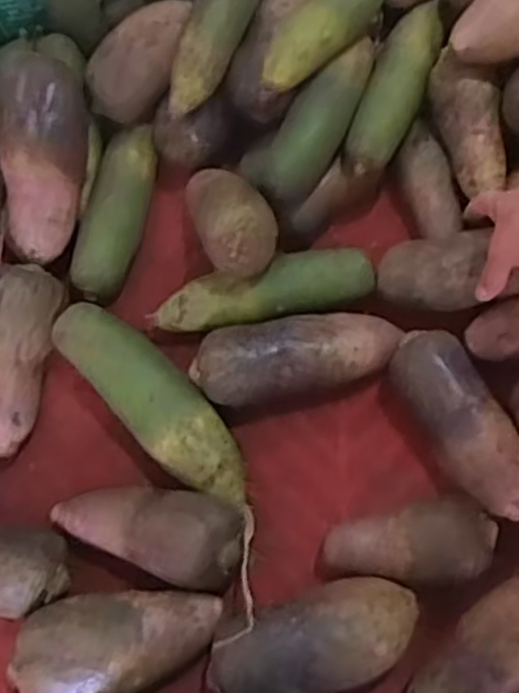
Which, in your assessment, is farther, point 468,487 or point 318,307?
point 318,307

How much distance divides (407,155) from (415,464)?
11.76 inches

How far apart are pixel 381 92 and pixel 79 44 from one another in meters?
0.329

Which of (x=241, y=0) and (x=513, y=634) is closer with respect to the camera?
(x=513, y=634)

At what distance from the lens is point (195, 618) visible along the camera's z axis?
1.850 ft

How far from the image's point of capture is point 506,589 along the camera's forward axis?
55.1 cm

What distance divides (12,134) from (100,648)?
0.444m

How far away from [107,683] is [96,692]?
10mm

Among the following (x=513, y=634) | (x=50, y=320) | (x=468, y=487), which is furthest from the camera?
(x=50, y=320)

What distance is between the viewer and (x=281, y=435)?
0.662 meters

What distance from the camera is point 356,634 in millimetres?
530

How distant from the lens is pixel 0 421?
25.58 inches

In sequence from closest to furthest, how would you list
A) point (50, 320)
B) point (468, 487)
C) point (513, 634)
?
point (513, 634), point (468, 487), point (50, 320)

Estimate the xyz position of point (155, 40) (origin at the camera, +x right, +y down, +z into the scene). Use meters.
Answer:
(-0.100, -0.295, 0.703)

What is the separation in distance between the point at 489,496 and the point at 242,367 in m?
0.229

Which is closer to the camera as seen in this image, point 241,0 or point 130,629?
point 130,629

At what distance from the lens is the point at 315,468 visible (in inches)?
25.57

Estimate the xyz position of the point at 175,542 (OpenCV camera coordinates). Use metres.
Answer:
(-0.064, 0.150, 0.565)

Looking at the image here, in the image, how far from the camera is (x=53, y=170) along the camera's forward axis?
0.670 meters

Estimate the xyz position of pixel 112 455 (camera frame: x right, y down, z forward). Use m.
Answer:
(-0.133, 0.099, 0.672)

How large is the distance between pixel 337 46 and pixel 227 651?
0.503m

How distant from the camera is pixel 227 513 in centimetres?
58.8

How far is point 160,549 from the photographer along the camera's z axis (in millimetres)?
566
